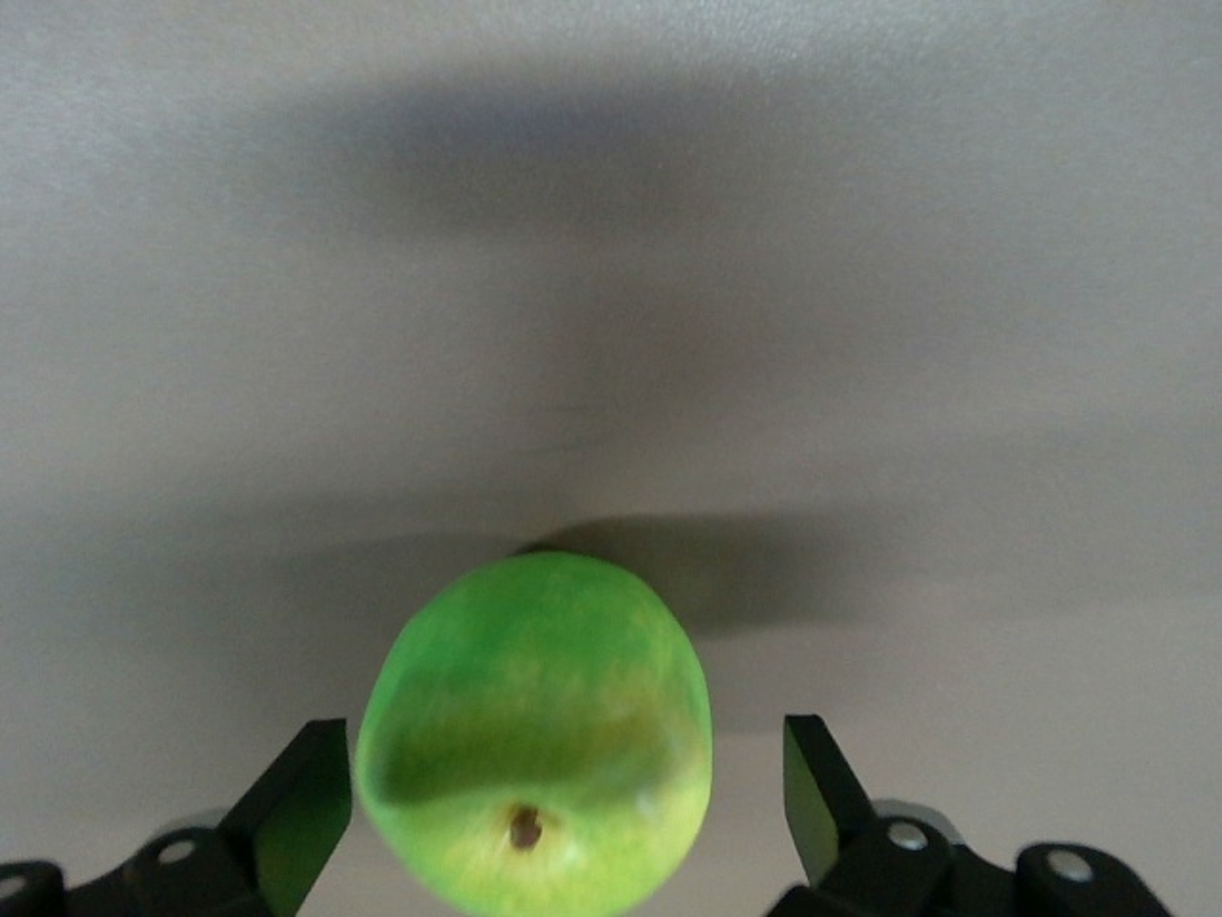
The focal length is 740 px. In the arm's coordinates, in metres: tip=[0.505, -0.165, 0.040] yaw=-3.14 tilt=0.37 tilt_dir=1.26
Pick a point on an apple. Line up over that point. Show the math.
Apple: pixel (535, 736)
Spot straight below the gripper: (566, 730)
Error right in the image ≈ -0.003 m
Error up in the image ≈ 0.013 m
Image right, in the arm's axes = (cos(yaw), sin(yaw)) = (cos(-3.14), sin(-3.14)) = (-1.000, -0.002)
Image up, in the arm's axes = (-sin(yaw), cos(yaw)) = (0.002, -1.000)
Move = error right · image right + error up · image up = -0.003 · (-1.000, -0.002) + 0.013 · (0.002, -1.000) = (0.003, -0.013) m
Goal = tip + move = (0.505, -0.165) + (0.003, -0.013) = (0.508, -0.178) m
Distance to move = √(0.003² + (-0.013)²) = 0.013 m
Lined up to begin with (within 0.02 m)? 0.013 < 0.02, so yes
